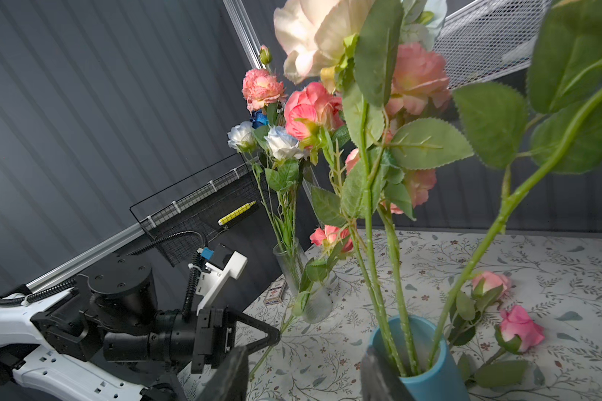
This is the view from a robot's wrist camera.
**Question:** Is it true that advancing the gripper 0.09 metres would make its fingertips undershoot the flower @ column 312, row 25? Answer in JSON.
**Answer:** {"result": true}

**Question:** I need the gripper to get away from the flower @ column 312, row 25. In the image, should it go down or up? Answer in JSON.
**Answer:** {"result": "down"}

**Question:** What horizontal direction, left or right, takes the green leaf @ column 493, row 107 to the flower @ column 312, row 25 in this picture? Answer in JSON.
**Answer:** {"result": "left"}

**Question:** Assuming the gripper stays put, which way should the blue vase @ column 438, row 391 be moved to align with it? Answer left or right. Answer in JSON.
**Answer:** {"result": "left"}

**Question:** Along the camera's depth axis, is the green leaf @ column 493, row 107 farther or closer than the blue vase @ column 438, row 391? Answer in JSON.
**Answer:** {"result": "closer"}

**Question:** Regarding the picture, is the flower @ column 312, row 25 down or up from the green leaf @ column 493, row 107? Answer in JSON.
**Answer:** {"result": "up"}

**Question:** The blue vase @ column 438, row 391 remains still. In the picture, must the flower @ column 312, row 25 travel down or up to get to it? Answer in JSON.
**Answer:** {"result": "down"}

